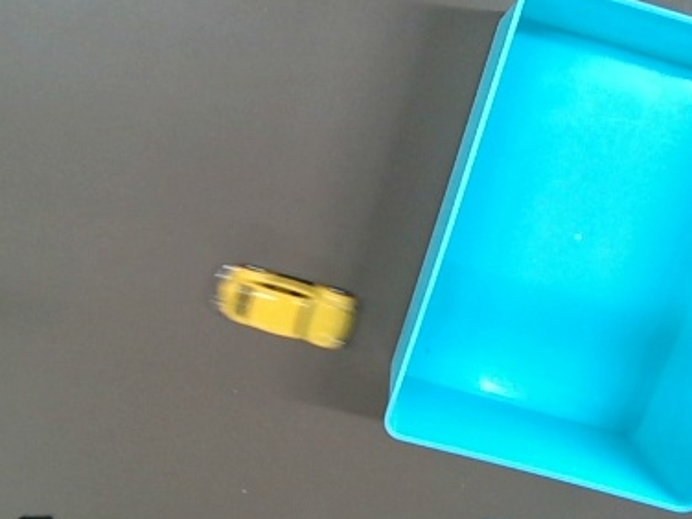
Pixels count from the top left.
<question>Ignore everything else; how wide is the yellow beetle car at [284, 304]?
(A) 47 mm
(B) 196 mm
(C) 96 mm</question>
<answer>(A)</answer>
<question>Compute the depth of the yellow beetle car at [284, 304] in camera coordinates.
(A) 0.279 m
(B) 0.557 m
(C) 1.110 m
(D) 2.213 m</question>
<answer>(B)</answer>
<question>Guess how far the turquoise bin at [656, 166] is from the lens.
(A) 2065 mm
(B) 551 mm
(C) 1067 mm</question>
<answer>(B)</answer>
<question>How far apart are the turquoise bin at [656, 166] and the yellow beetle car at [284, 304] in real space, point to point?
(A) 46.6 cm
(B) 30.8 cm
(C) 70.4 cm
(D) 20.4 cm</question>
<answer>(B)</answer>
